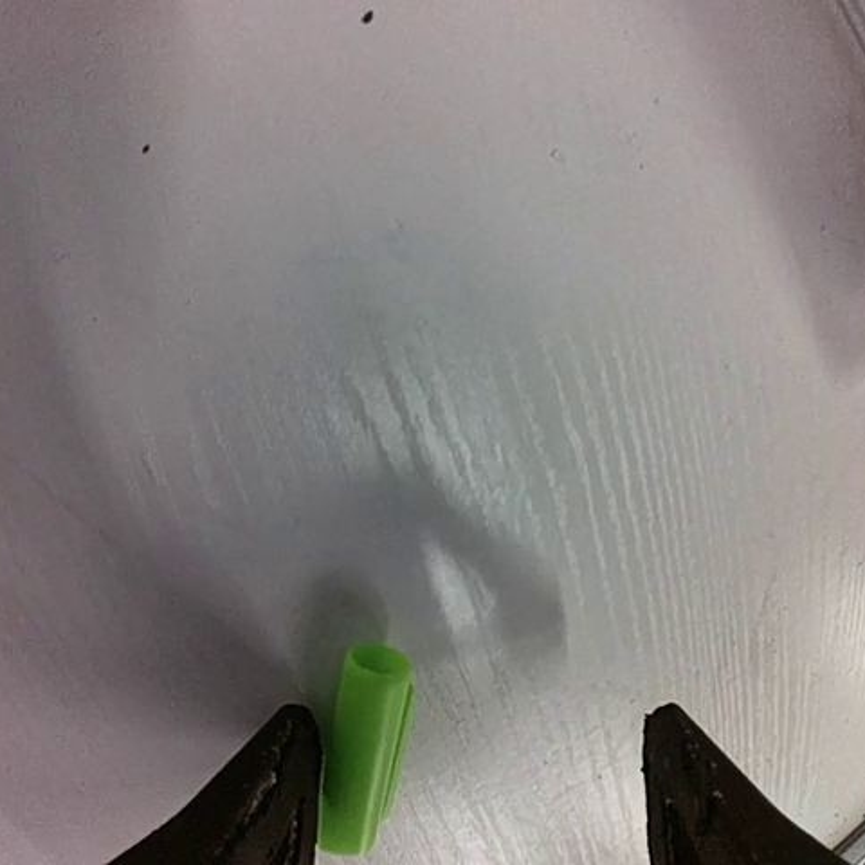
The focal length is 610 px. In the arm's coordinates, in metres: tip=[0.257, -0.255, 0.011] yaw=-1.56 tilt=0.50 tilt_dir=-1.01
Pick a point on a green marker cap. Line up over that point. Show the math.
Green marker cap: at (377, 689)
Spot straight below the gripper: (457, 688)
Offset right in the image ≈ -0.017 m
Offset up in the image ≈ 0.012 m
Image right, in the arm's axes = (cos(yaw), sin(yaw)) = (cos(-1.56), sin(-1.56)) = (0.011, -1.000)
Image up, in the arm's axes = (-sin(yaw), cos(yaw)) = (1.000, 0.011)
Move = offset right * image right + offset up * image up = -0.017 * (0.011, -1.000) + 0.012 * (1.000, 0.011) = (0.012, 0.017) m
New position = tip + move = (0.257, -0.255) + (0.012, 0.017) = (0.269, -0.238) m
Length of the move = sqrt(0.012^2 + 0.017^2) = 0.021 m
Lined up before the move (within 0.02 m)? 0.021 >= 0.02, so no
